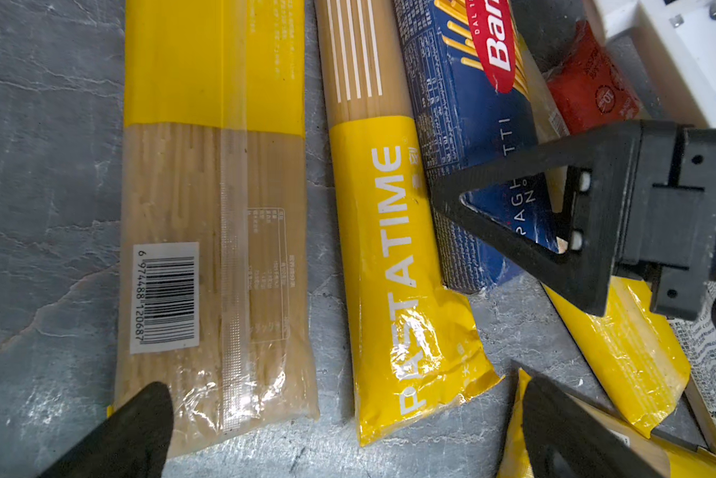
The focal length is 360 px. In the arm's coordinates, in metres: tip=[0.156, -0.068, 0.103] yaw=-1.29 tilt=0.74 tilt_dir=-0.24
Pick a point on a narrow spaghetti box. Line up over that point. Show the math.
Narrow spaghetti box: at (472, 69)
Where the gripper would land: (279, 350)
Gap right in the picture ≈ 0.092 m
Gap up in the picture ≈ 0.128 m
Picture right, in the arm's axes = (cos(yaw), sin(yaw)) = (cos(-1.29), sin(-1.29)) = (0.277, -0.961)
Picture up, in the arm's axes = (-sin(yaw), cos(yaw)) = (0.961, 0.277)
Move = gap right × picture right + gap up × picture up = 0.092 × (0.277, -0.961) + 0.128 × (0.961, 0.277) = (0.148, -0.053) m
New position = tip + move = (0.156, -0.068) + (0.148, -0.053) = (0.304, -0.121) m
Length of the move = √(0.148² + (-0.053)²) = 0.157 m
Lined up to begin with (within 0.02 m)? 0.157 ≥ 0.02, so no
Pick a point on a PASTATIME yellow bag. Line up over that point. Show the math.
PASTATIME yellow bag: at (422, 367)
Where the gripper would land: (279, 350)
Gap right in the picture ≈ 0.076 m
Gap up in the picture ≈ -0.016 m
Picture right, in the arm's axes = (cos(yaw), sin(yaw)) = (cos(-1.29), sin(-1.29)) = (0.277, -0.961)
Picture up, in the arm's axes = (-sin(yaw), cos(yaw)) = (0.961, 0.277)
Move = gap right × picture right + gap up × picture up = 0.076 × (0.277, -0.961) + (-0.016) × (0.961, 0.277) = (0.006, -0.077) m
New position = tip + move = (0.156, -0.068) + (0.006, -0.077) = (0.162, -0.145) m
Length of the move = √(0.006² + (-0.077)²) = 0.077 m
Lined up to begin with (within 0.02 m)? 0.077 ≥ 0.02, so no
